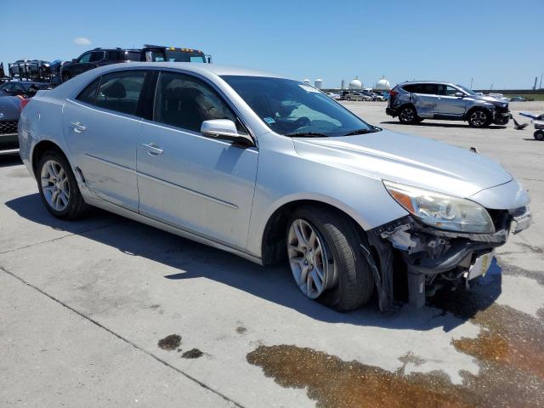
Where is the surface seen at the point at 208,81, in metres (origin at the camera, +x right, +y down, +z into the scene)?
(-0.49, -0.95, 3.52)

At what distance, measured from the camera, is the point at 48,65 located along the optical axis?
90.2ft

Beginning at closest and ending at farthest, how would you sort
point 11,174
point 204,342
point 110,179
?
point 204,342 < point 110,179 < point 11,174

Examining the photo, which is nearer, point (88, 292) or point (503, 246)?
point (88, 292)

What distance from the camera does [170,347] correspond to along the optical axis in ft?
8.72

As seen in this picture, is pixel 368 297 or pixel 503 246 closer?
pixel 368 297

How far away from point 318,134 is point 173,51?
13.9 m

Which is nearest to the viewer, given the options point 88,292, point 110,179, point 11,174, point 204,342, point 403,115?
point 204,342

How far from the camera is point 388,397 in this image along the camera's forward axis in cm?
229

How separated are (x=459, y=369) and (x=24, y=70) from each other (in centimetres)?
3227

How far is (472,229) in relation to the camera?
2635 mm

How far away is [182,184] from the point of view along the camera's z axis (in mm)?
3516

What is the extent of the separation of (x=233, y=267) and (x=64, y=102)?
7.97 ft

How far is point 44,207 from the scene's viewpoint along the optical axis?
17.5ft

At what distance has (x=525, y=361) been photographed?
2600 millimetres

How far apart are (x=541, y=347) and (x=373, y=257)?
3.72 ft

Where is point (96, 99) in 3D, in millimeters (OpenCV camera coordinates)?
(-1658, -991, 4293)

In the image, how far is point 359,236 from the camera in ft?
9.32

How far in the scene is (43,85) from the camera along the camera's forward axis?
16891mm

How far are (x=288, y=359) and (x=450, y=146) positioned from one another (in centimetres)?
226

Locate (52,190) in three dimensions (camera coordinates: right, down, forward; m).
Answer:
(-2.31, -0.14, 4.79)

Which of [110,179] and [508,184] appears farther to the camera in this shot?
[110,179]

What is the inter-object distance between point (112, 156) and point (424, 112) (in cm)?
1627
